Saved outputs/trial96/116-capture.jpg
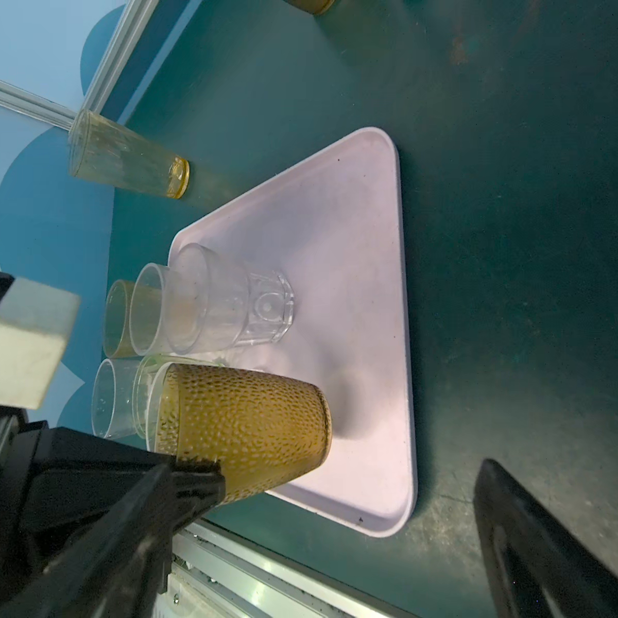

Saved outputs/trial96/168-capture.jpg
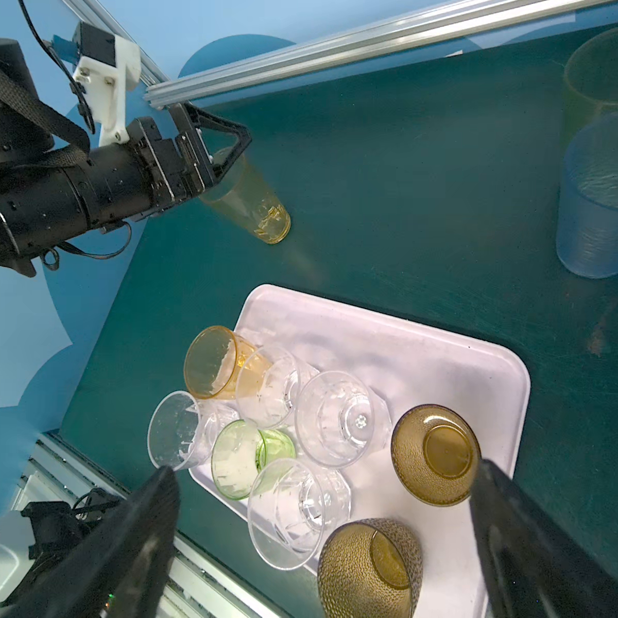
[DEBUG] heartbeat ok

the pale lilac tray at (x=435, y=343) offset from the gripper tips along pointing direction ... 26.7 cm.
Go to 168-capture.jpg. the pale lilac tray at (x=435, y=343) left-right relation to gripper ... Right.
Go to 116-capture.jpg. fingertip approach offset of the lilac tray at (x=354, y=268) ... 19.1 cm.
